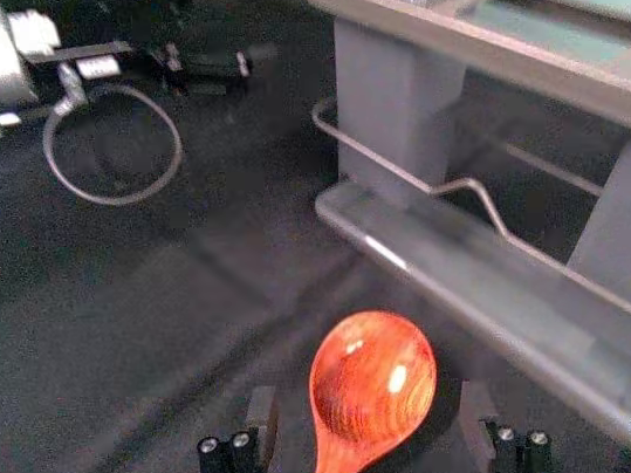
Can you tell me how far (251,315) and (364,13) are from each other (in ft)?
0.577

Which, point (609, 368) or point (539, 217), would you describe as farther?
point (539, 217)

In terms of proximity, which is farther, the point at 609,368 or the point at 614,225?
the point at 609,368

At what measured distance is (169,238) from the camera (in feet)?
1.053

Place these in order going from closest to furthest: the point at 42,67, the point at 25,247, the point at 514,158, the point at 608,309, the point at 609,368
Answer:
the point at 608,309 < the point at 609,368 < the point at 42,67 < the point at 25,247 < the point at 514,158

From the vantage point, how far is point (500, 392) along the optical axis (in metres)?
0.238

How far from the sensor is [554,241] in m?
0.311

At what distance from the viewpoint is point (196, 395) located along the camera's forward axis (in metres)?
0.248

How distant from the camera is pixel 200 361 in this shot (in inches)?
10.25

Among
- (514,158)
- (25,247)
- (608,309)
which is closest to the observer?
(608,309)

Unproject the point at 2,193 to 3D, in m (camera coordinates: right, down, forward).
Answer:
(-0.237, -0.033, 0.358)

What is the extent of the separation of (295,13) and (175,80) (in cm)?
35.1

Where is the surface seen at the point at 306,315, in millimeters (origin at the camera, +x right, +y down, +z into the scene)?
(-5, 47, 277)

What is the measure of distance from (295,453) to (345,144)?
17.2 centimetres

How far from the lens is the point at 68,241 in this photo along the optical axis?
322mm

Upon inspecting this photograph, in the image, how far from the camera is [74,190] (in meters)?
0.353

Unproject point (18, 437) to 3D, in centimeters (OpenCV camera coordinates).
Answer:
(-14.9, 10.1, 23.8)

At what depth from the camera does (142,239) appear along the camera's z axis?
1.053ft

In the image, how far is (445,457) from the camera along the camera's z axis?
0.220 metres

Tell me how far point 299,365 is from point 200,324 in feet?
0.212

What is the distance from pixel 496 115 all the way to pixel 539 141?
4.8 centimetres

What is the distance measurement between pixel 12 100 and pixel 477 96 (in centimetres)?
37.8

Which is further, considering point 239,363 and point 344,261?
point 344,261
